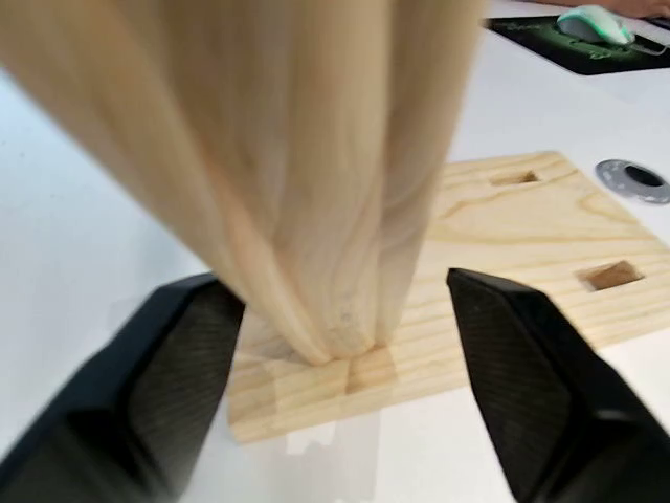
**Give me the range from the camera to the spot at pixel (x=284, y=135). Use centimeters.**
5.2 centimeters

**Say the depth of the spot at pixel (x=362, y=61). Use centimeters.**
4.6 centimeters

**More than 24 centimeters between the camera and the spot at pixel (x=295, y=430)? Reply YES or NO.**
NO

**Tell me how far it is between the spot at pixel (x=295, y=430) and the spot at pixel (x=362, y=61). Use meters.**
0.127 meters

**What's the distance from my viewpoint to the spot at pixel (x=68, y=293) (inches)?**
6.6 inches

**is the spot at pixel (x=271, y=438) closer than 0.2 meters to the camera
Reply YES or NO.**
YES

